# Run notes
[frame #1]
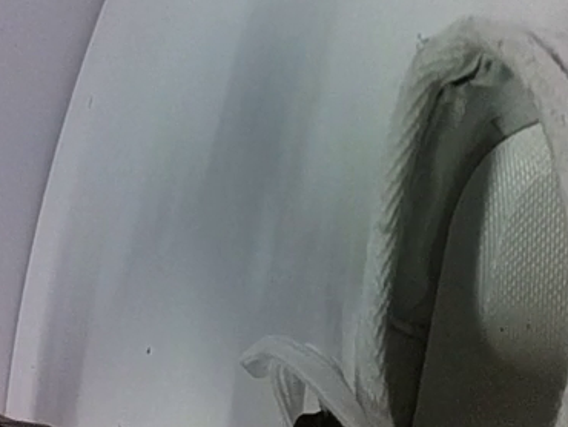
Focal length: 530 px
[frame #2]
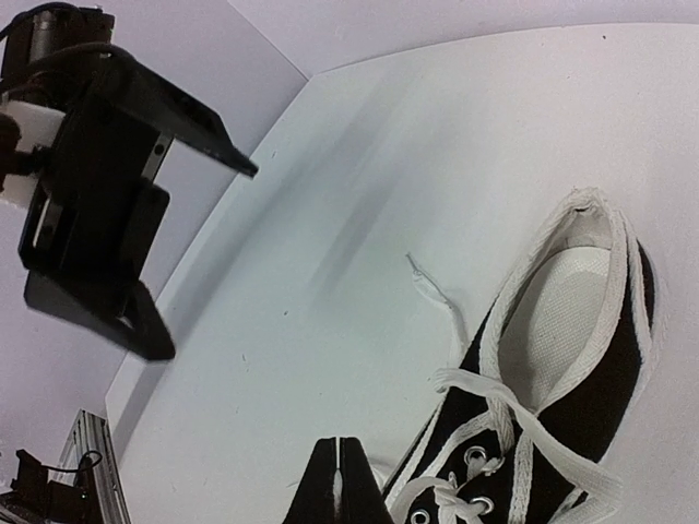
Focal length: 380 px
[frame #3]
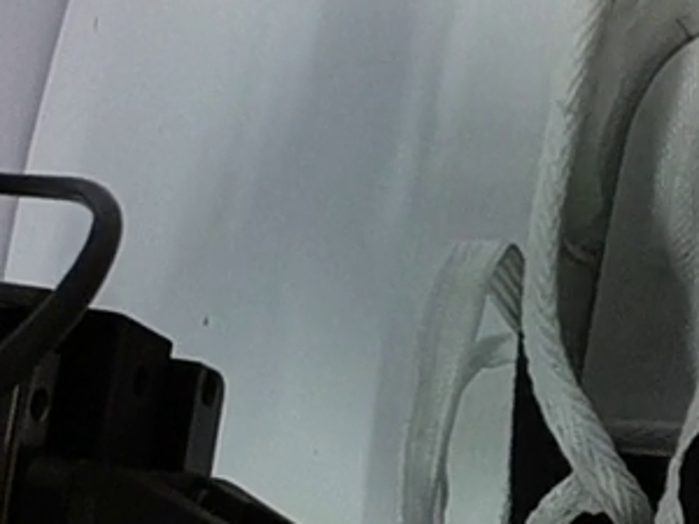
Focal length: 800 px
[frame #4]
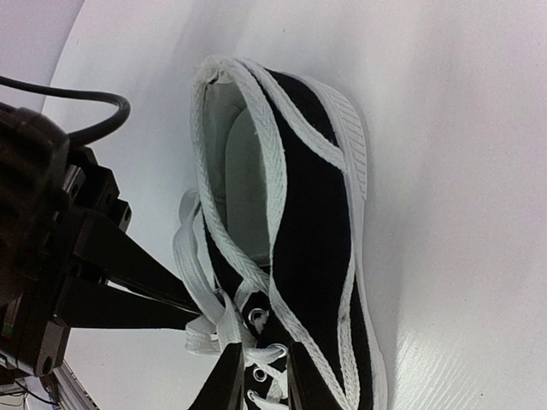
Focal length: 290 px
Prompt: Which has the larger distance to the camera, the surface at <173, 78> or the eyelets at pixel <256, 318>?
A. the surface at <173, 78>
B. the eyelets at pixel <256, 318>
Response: A

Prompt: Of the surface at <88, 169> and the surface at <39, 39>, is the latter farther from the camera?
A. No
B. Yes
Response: B

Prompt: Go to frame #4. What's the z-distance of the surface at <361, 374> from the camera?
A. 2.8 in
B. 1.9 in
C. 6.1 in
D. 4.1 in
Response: D

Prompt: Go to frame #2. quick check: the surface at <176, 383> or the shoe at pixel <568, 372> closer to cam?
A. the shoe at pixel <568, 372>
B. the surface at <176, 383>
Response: A

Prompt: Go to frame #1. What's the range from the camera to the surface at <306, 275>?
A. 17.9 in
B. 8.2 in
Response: B

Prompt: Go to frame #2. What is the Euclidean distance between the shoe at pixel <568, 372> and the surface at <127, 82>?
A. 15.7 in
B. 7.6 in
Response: B

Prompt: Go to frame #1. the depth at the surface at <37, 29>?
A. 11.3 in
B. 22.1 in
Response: B

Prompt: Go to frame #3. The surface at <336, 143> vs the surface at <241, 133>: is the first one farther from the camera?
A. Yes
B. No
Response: B

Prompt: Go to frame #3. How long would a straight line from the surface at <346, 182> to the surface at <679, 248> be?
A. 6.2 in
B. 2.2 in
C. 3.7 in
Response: A

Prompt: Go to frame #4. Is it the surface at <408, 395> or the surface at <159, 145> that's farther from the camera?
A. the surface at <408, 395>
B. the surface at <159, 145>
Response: B

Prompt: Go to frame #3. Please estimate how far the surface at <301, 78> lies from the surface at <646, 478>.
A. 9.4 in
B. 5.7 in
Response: A

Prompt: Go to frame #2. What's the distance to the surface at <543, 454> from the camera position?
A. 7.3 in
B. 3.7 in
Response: B

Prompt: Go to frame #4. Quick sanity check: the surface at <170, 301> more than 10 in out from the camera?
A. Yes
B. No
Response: B

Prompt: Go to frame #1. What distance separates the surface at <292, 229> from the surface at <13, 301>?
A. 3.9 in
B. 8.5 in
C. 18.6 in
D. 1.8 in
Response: C

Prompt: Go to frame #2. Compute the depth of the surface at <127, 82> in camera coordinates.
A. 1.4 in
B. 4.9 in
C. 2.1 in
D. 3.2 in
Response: B

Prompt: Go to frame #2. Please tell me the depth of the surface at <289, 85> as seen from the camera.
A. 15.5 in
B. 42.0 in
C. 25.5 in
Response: C

